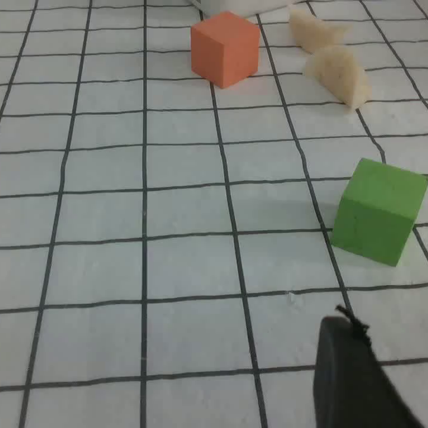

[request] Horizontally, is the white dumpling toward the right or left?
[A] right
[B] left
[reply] A
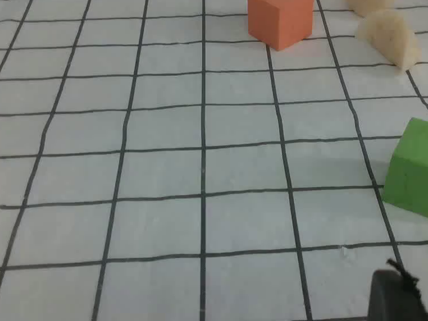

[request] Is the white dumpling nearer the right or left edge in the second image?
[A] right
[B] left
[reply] A
